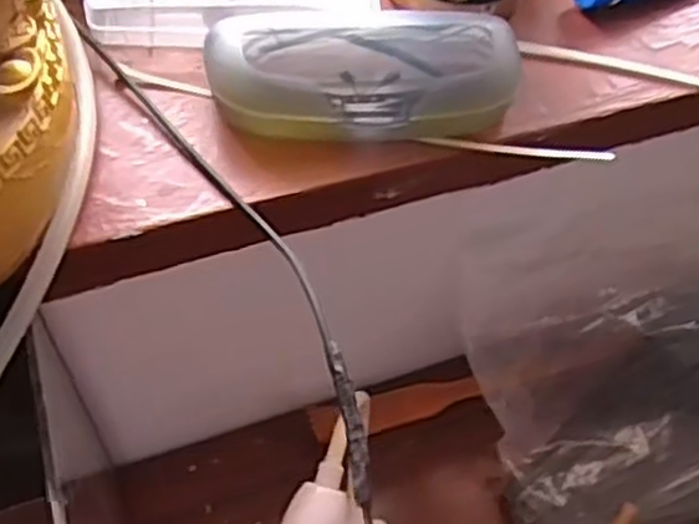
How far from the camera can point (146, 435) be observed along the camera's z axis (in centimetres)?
48.4

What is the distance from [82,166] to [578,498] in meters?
0.328

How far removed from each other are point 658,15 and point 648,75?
53 millimetres

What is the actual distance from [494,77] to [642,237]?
0.566 ft

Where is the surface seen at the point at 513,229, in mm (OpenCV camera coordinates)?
(96, -19, 486)

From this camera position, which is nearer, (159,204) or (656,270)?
(159,204)

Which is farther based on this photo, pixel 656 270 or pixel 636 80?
pixel 656 270

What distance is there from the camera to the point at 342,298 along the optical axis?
18.85 inches

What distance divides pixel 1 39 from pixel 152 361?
0.734 feet

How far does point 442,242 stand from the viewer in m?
0.483

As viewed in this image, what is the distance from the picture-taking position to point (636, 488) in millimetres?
486

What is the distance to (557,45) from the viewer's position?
1.498ft

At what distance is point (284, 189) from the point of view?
1.261 feet

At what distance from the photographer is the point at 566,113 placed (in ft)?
1.393

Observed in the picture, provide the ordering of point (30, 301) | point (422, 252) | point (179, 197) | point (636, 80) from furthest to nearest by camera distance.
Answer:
point (422, 252), point (636, 80), point (179, 197), point (30, 301)

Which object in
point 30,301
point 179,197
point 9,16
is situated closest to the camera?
point 9,16

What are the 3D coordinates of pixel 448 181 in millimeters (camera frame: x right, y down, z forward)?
(49, -40, 412)

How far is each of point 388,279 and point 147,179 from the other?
0.159 metres

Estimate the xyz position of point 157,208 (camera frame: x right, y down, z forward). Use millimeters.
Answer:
(-85, -24, 373)

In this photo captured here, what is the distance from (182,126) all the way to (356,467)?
0.189m

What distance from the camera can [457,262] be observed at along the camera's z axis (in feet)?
1.592

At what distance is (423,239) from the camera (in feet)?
1.582

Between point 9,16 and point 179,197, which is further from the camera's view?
point 179,197
